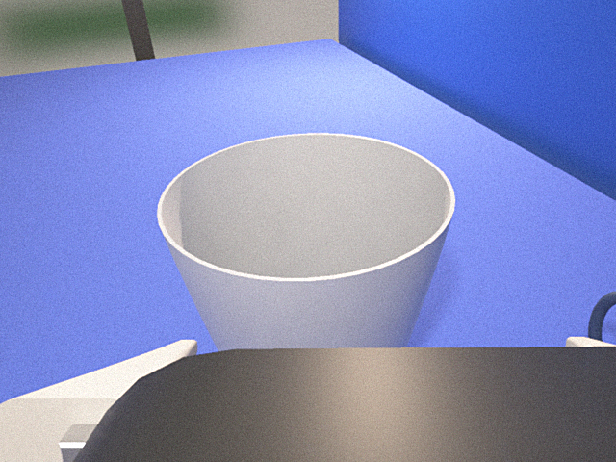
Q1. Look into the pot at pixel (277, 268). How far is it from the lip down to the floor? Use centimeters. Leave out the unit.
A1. 17.1

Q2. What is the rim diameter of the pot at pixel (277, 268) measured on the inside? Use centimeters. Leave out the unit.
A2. 21.2

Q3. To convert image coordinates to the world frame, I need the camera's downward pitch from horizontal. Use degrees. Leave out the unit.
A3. 34

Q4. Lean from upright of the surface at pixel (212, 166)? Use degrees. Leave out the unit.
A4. 7

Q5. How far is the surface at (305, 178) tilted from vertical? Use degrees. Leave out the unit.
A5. 8

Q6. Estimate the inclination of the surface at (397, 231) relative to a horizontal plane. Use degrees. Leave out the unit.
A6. 81

